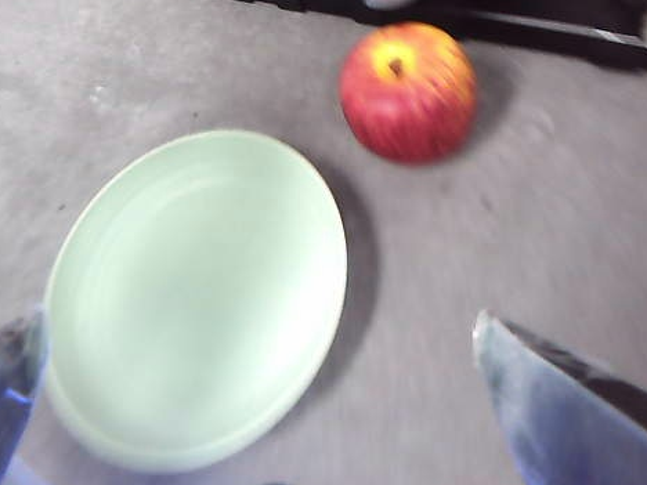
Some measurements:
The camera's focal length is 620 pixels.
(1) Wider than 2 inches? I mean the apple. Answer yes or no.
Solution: Yes
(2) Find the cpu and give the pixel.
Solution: I don't see the cpu anywhere in the frame.
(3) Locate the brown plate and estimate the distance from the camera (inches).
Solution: There isn't a brown plate in this view.
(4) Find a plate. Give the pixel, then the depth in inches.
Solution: (198, 295), 15.2 inches
